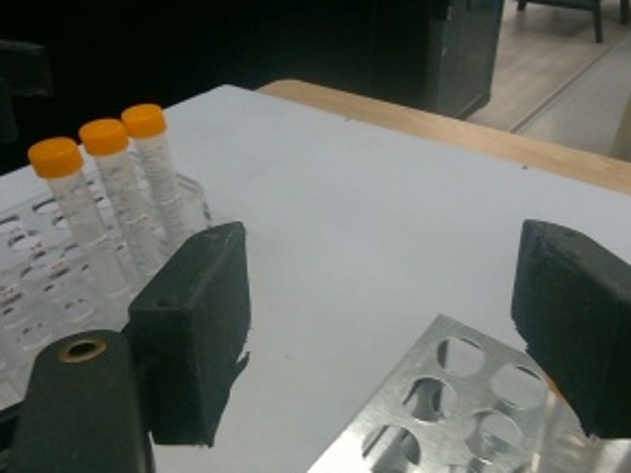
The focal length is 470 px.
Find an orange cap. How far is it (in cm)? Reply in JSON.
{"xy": [57, 159], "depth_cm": 21.3}
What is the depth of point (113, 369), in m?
0.063
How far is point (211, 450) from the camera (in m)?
0.229
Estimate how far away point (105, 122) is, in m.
0.236
